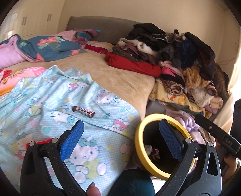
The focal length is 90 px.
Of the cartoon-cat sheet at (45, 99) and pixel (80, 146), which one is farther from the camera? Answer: The cartoon-cat sheet at (45, 99).
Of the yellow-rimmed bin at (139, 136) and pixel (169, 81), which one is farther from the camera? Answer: Pixel (169, 81).
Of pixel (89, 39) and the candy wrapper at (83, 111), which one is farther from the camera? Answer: Pixel (89, 39).
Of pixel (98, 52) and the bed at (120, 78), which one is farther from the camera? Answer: Pixel (98, 52).
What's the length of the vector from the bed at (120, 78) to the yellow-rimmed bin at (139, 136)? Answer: 44.3 cm.
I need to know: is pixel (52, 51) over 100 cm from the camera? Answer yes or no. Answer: No.
